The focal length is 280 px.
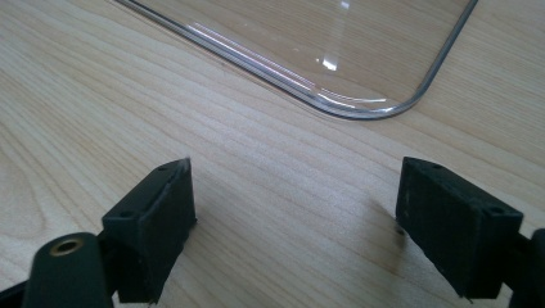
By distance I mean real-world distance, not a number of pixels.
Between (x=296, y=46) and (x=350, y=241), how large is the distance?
0.105 meters

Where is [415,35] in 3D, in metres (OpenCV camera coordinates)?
(0.084, -0.069, 0.161)

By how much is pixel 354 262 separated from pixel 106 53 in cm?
15.4

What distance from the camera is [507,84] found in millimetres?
144

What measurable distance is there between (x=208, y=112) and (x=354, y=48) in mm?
88

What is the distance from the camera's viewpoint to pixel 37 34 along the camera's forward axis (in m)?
0.150

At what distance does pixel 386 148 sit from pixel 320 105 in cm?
3.5

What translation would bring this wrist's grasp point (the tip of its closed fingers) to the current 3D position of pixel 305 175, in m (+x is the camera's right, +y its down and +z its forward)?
(0.005, 0.002, 0.002)

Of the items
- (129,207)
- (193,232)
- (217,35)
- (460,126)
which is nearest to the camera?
(129,207)

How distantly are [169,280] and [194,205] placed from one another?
0.084 feet

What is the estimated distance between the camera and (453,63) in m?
0.151

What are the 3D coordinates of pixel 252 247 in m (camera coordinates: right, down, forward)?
(-0.007, 0.033, 0.099)

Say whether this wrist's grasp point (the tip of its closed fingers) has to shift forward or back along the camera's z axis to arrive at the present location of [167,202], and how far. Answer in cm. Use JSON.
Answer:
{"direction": "back", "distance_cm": 4.3}

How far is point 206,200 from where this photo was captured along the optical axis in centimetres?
10.7

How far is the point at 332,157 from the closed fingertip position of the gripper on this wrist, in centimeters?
1.9

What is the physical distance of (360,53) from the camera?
152 millimetres

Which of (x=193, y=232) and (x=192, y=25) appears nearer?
(x=193, y=232)

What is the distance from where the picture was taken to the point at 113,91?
132mm

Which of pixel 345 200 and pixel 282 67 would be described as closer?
pixel 345 200

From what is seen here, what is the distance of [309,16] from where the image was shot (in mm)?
166

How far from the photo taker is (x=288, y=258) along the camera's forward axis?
9.8 centimetres

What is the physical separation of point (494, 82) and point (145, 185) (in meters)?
0.171

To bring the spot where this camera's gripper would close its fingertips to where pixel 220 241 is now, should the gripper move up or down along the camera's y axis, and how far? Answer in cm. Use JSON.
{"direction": "down", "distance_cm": 2.5}

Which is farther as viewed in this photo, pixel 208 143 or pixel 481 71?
pixel 481 71

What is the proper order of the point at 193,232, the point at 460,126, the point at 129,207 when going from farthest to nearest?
the point at 460,126, the point at 193,232, the point at 129,207

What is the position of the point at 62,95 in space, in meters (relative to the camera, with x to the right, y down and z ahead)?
(-0.098, -0.027, 0.130)

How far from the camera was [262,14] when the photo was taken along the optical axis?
0.165 m
